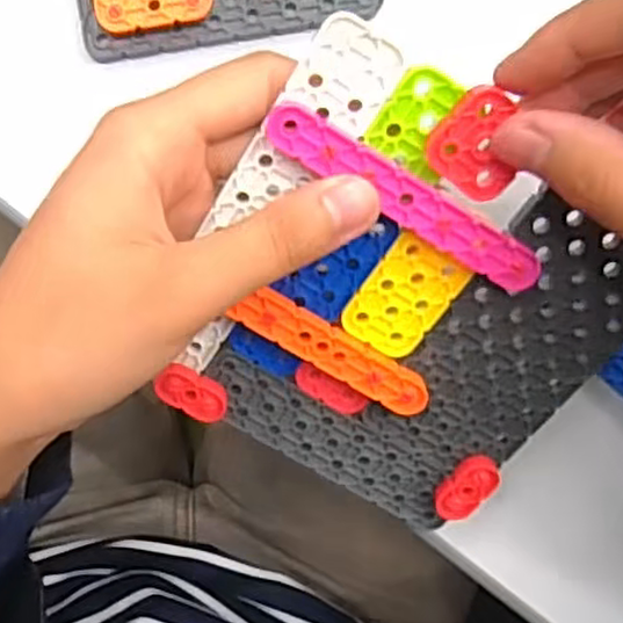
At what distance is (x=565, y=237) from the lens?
23.7 centimetres

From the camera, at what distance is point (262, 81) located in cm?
21.6

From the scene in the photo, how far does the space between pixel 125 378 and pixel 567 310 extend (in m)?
0.133

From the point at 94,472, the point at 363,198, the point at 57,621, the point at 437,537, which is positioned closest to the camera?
the point at 363,198

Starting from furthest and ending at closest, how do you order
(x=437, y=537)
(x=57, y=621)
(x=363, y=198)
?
(x=57, y=621) > (x=437, y=537) > (x=363, y=198)

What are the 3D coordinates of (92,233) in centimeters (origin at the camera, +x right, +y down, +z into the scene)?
(-5.5, -2.0, 19.3)

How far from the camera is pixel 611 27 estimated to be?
18.8 centimetres

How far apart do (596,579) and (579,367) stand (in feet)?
0.308

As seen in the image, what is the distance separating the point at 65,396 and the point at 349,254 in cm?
9.3

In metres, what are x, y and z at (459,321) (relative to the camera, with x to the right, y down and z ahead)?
(0.044, 0.003, 0.247)

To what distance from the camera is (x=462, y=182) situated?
22.2cm

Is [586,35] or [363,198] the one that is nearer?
[586,35]

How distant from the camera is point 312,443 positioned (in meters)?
0.266

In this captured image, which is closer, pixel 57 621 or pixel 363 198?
pixel 363 198

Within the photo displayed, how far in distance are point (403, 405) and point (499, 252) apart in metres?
0.056

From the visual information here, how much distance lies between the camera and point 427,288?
241 millimetres

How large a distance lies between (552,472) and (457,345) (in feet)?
0.242

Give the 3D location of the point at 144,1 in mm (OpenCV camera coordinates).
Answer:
(-54, -100, 252)

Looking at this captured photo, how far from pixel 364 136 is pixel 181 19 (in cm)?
8.1

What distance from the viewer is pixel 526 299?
0.245m

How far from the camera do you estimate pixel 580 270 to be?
0.241 metres

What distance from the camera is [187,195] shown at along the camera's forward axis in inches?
8.76

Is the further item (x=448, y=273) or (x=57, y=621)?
(x=57, y=621)
